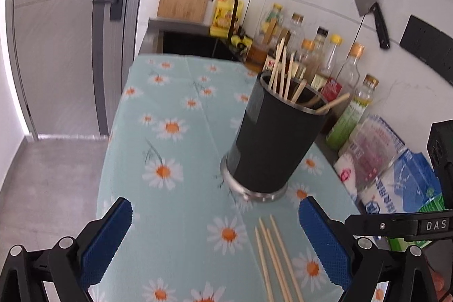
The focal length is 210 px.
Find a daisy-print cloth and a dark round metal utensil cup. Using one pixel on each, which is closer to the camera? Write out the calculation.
Daisy-print cloth: pixel (182, 282), depth ≈ 19.5 cm
Dark round metal utensil cup: pixel (278, 130), depth ≈ 23.6 cm
Depths: 19.5 < 23.6
Closer: daisy-print cloth
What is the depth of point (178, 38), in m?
0.992
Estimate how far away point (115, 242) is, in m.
0.084
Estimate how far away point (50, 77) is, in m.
0.993
